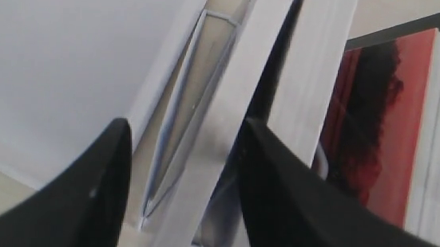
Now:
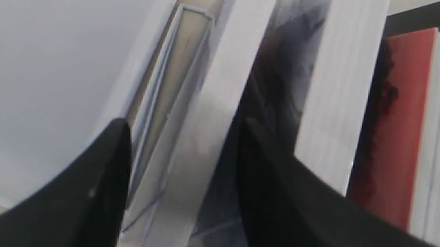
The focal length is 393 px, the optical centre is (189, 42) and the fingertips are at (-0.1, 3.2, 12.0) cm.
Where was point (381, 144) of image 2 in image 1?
[387, 130]
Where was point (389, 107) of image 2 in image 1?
[395, 98]
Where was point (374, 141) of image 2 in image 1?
[382, 127]
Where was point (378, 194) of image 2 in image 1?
[384, 173]
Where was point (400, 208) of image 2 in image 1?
[402, 184]
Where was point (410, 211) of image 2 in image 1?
[410, 190]
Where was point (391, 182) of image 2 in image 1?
[395, 162]
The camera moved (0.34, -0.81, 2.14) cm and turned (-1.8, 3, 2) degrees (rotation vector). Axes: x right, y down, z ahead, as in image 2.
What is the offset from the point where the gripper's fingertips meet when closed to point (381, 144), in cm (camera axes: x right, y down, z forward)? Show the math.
Same point in image 1: (387, 130)
Lens distortion: small
With the camera's turn undone = (387, 130) rotated by (1.8, -3, -2) degrees = (363, 109)
Shift in y = 109 - 144 = -35 px
Pixels from centre = 109 - 42 = 67 px
Depth = (focal length * move down - pixels from centre * move ahead) / shift = (393 * (-0.81) - 67 * 2.14) / (-35) = (-318.33 - 143.38) / (-35) = -461.71 / (-35) = 13.2 cm
Right of the camera = (x - centre x) * depth / focal length = (381 - 189) * 13.2 / 393 = 6.4 cm
Down from the camera = (y - centre y) * depth / focal length = (144 - 42) * 13.2 / 393 = 3.4 cm
From the fingertips = (right, down, depth) - fingertips = (6.4, 3.4, 13.2) - (-0.1, 3.2, 12.0) = (6.5, 0.2, 1.2) cm
Is that point where the fingertips would close? no
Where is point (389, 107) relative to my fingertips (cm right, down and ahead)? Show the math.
Same point in image 1: (395, 98)
Lens distortion: small
With the camera's turn undone = (395, 98) rotated by (1.8, -3, -2) degrees = (370, 78)
Shift in y = 78 - 107 = -29 px
Pixels from centre = 78 - 42 = 36 px
Depth = (focal length * move down - pixels from centre * move ahead) / shift = (393 * (-0.81) - 36 * 2.14) / (-29) = (-318.33 - 77.04) / (-29) = -395.37 / (-29) = 13.6 cm
Right of the camera = (x - centre x) * depth / focal length = (389 - 189) * 13.6 / 393 = 6.9 cm
Down from the camera = (y - centre y) * depth / focal length = (107 - 42) * 13.6 / 393 = 2.2 cm
From the fingertips = (right, down, depth) - fingertips = (6.9, 2.2, 13.6) - (-0.1, 3.2, 12.0) = (7.0, -1.0, 1.6) cm
Is that point where the fingertips would close? no
